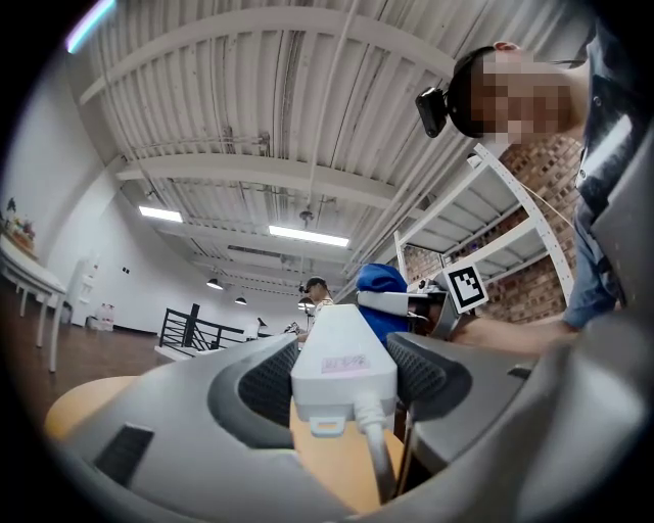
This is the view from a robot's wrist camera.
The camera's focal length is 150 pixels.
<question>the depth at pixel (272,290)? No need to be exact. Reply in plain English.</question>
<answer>Looking through the camera, pixel (272,290) is about 442 cm away.</answer>
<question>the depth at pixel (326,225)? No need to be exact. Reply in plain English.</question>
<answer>Looking through the camera, pixel (326,225) is about 276 cm away.</answer>
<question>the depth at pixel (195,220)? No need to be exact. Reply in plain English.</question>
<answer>Looking through the camera, pixel (195,220) is about 253 cm away.</answer>
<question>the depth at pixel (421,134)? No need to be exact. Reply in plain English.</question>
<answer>Looking through the camera, pixel (421,134) is about 132 cm away.</answer>
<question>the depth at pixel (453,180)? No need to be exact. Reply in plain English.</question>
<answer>Looking through the camera, pixel (453,180) is about 166 cm away.</answer>
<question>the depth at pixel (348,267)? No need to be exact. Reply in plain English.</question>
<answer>Looking through the camera, pixel (348,267) is about 364 cm away.</answer>
